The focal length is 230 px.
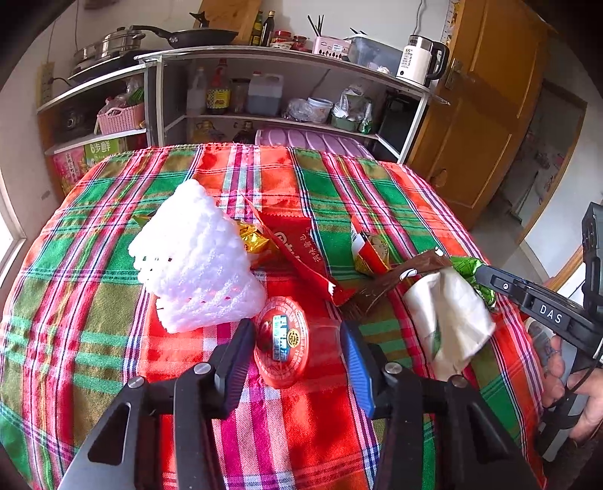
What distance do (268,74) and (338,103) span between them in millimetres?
364

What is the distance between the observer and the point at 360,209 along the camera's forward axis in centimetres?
25.9

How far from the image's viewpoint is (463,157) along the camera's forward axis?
0.941 metres

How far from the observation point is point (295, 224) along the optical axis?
0.178 meters

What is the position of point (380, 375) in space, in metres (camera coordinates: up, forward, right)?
(-0.040, 0.073, 0.029)

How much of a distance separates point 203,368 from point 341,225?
0.627 ft

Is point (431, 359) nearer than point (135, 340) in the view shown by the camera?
No

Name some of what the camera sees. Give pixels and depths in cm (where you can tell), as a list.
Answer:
- white foam net (196, 260)
- plaid-covered desk (339, 181): 29.7 cm
- red-lidded jelly cup (281, 341): 10.3 cm

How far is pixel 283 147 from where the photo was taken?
12.43 inches

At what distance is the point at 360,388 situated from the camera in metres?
0.076

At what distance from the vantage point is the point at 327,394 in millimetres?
120

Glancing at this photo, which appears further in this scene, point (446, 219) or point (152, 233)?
point (446, 219)

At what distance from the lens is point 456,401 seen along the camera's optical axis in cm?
5.3

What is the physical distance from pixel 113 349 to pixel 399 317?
0.206 m

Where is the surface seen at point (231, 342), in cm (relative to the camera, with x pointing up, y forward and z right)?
(-3.3, 9.1, -2.9)

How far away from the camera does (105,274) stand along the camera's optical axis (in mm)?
138
